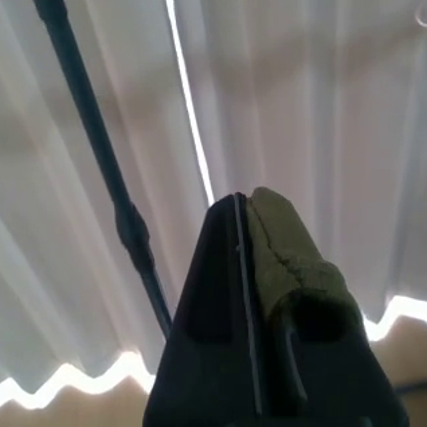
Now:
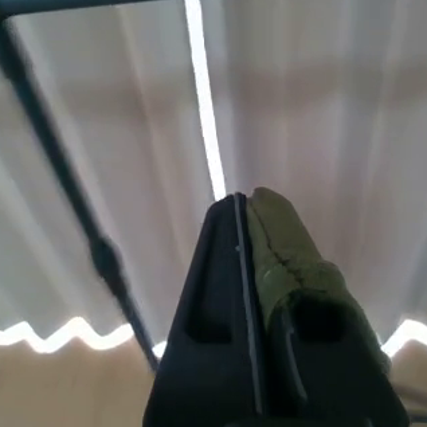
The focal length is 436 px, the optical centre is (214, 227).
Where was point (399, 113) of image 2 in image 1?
[361, 82]
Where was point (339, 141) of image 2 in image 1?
[313, 116]
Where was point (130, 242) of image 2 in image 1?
[122, 259]
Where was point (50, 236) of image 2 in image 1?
[36, 269]
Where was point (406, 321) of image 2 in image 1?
[393, 298]
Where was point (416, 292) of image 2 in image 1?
[398, 265]
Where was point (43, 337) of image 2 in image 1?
[32, 392]
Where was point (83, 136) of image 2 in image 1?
[70, 147]
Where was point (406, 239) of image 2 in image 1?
[383, 207]
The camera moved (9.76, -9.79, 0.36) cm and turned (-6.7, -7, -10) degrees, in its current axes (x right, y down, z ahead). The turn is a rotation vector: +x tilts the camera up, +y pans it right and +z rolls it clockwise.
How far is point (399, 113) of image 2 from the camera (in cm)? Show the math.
Match in image 1: (361, 82)
Lens distortion: small
Without the rotation = (361, 82) rotated by (6.7, 7, 10) degrees = (462, 49)
Shift in y = 49 - 113 = -64 px
Pixels from centre = 49 - 227 = -178 px
Depth = (focal length × move down - pixels from centre × move ahead) / shift = (436 × (-9.79) - (-178) × 0.36) / (-64) = (-4268.44 - (-64.08)) / (-64) = -4204.36 / (-64) = 65.7 cm
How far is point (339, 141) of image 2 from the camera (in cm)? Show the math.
Match in image 1: (313, 116)
Lens distortion: small
Without the rotation = (313, 116) rotated by (6.7, 7, 10) degrees = (400, 80)
Shift in x = 400 - 339 = 61 px
Pixels from centre = 400 - 214 = 186 px
Depth = (focal length × move right - pixels from centre × move ahead) / shift = (436 × 9.76 - 186 × 0.36) / 61 = (4255.36 - 66.96) / 61 = 4188.4 / 61 = 68.7 cm
